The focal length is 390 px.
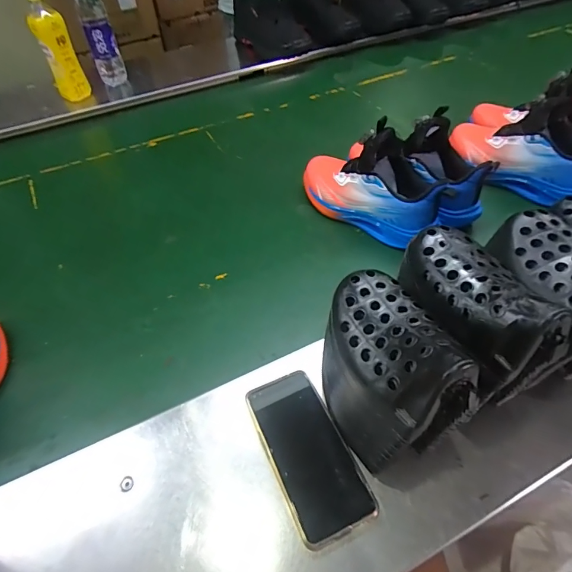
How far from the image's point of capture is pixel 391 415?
0.30 meters

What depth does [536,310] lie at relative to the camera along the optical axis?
28.0cm

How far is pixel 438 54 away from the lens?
1181mm

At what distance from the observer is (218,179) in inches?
31.09

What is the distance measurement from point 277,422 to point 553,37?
150.6cm

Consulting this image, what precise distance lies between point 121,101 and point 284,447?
3.486 feet

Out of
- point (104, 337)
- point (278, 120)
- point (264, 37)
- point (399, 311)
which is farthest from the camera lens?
point (264, 37)

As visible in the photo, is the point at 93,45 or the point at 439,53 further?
the point at 439,53

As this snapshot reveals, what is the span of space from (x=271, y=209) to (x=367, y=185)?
0.18 metres

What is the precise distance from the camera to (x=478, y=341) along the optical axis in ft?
1.04

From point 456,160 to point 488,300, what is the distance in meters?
0.42

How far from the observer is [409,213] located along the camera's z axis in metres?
0.58

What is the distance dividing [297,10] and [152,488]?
1.40 meters

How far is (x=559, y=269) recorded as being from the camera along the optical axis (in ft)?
1.25

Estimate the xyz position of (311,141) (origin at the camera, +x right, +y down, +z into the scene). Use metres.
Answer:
(0.055, -0.311, 0.854)

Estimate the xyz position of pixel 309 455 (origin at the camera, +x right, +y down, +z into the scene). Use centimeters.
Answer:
(2.3, 17.0, 39.2)

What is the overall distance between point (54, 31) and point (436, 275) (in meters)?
1.06

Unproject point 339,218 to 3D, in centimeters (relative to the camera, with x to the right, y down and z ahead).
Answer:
(9.2, -11.5, 67.3)

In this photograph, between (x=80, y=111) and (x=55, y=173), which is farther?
(x=80, y=111)

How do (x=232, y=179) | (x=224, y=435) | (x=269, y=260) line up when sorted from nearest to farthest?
(x=224, y=435)
(x=269, y=260)
(x=232, y=179)

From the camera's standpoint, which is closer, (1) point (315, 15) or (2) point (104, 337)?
(2) point (104, 337)

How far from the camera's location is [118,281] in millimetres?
581

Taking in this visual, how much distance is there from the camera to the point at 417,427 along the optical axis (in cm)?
28.8
